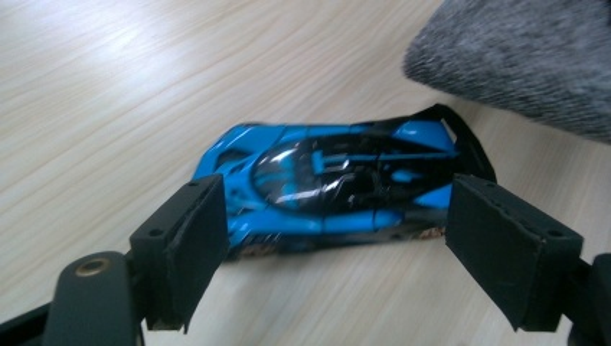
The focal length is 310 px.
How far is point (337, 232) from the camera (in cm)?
14.4
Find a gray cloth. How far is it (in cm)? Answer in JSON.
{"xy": [512, 54], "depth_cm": 13.0}
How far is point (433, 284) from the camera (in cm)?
15.9
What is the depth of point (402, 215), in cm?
14.6
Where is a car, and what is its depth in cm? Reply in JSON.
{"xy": [333, 185], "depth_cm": 14.7}
